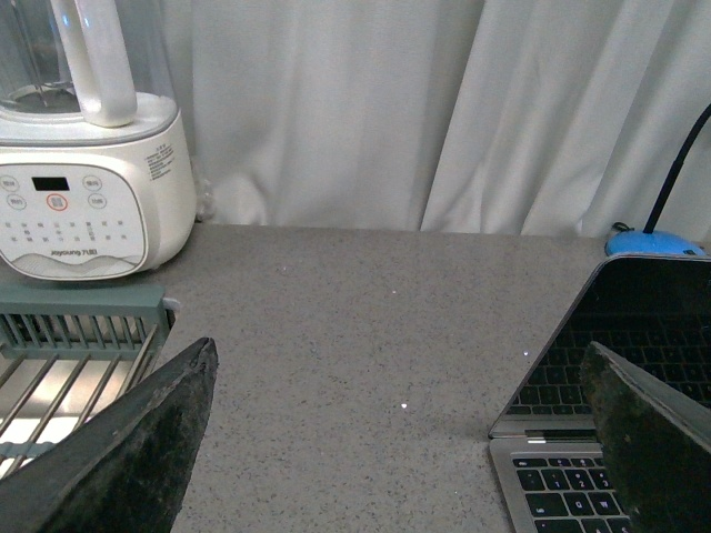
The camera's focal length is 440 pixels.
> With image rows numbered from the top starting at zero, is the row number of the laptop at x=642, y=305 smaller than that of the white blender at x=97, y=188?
No.
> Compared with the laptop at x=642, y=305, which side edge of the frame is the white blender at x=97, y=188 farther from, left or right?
Right.
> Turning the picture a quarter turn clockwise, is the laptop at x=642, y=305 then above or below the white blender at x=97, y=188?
Below.
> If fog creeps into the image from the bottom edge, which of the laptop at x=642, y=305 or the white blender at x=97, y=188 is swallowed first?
The laptop.
